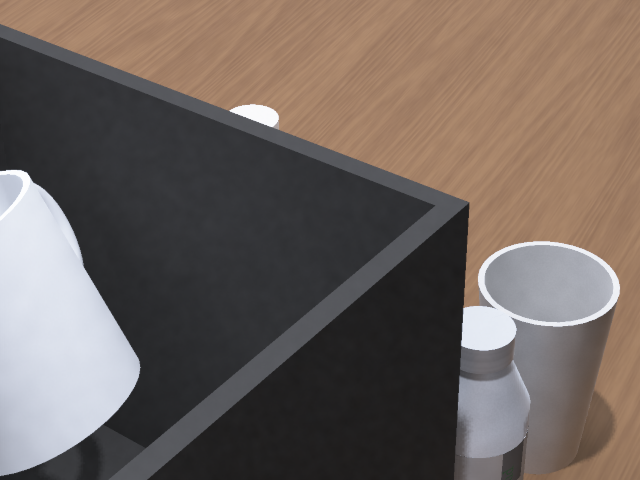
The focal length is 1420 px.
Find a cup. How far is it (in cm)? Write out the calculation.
Pixel: (553, 347)
Edges: (535, 242), (584, 425)
Span in pixels = sqrt((584 - 535)^2 + (425 - 242)^2) = 189 px
Real span ≈ 9.5 cm
Distance from the camera = focal length * real span / span in pixels = 1420 * 9.5 / 189 = 71.4 cm
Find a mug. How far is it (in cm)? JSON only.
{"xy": [51, 334], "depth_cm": 54.2}
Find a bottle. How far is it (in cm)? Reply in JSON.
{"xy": [490, 400], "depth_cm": 60.7}
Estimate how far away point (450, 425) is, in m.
0.585
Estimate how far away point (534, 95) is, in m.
1.030
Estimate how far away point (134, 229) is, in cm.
64.7
